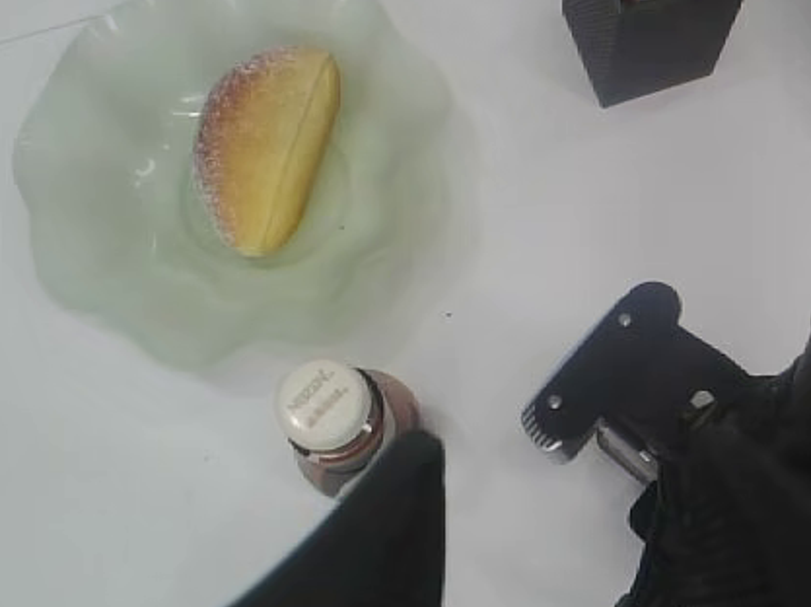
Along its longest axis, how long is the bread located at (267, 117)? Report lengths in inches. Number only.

4.2

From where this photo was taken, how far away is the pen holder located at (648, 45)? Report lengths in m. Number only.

0.503

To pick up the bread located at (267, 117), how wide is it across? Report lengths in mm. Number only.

60

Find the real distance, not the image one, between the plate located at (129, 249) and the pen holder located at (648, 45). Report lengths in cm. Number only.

29.1

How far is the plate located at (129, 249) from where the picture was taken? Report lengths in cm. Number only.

50.0

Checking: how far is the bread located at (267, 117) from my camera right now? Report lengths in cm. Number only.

48.5

